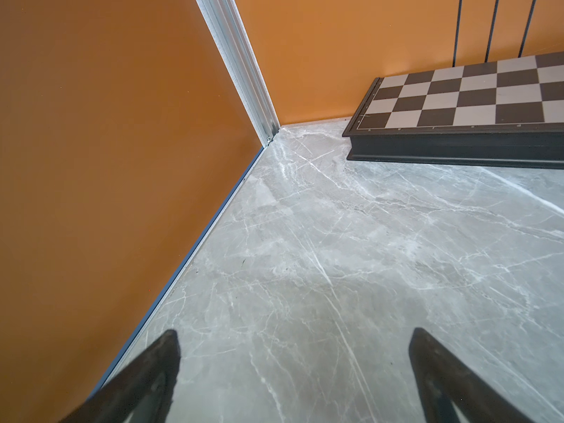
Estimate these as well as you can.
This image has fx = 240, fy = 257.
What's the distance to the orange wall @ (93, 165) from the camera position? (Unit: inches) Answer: 11.4 inches
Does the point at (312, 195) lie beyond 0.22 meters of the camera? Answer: Yes
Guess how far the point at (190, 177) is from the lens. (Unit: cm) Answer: 39.2 centimeters
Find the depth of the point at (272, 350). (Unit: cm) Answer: 20.4 centimeters
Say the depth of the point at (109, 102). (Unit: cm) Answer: 29.7 centimeters
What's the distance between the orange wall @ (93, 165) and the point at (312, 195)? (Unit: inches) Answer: 10.4 inches
